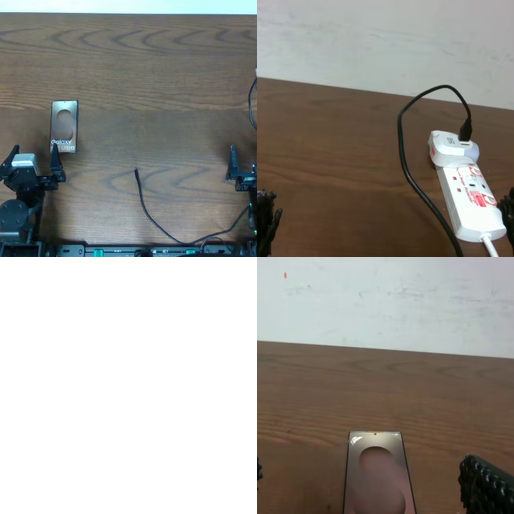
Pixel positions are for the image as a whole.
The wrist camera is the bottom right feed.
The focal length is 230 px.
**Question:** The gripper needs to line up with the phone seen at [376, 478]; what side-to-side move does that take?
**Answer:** 2.0 cm to the right

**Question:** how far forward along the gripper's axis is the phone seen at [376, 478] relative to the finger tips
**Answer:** 12.9 cm

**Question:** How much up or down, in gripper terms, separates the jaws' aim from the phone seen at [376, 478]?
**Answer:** 15.0 cm down

